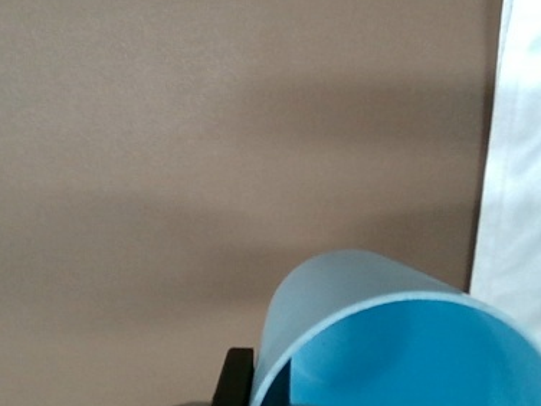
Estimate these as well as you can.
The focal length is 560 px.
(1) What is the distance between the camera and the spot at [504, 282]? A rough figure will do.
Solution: I'd say 287 mm.
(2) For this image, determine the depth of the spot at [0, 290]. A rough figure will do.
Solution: 296 mm.
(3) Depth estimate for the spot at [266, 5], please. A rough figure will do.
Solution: The depth is 267 mm.
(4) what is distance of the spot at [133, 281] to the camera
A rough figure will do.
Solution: That's 293 mm.
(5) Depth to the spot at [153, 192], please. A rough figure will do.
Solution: The spot at [153, 192] sits about 285 mm away.
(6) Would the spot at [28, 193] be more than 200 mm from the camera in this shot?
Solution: yes
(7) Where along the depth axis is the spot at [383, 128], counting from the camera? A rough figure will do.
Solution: That's 276 mm.
